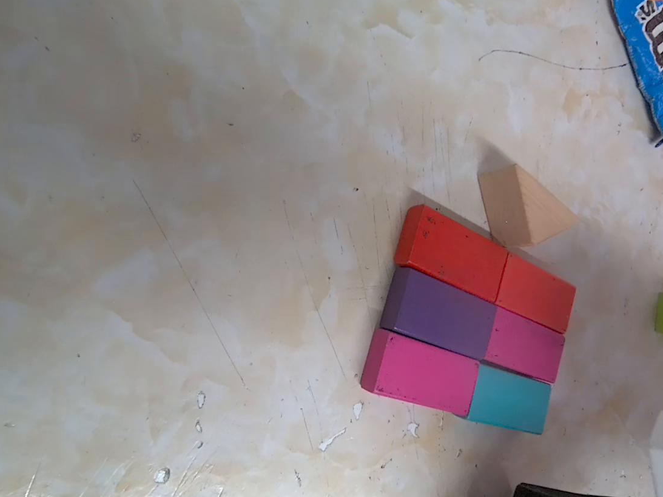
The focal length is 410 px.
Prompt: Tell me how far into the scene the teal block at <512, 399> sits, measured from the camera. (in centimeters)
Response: 23.2

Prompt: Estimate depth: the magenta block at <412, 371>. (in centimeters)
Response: 19.9

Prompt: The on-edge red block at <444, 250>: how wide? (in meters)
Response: 0.029

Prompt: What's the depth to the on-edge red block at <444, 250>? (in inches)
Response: 8.1

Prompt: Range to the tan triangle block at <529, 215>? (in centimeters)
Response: 21.1

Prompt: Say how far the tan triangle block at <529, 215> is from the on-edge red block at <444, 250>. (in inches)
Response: 1.9

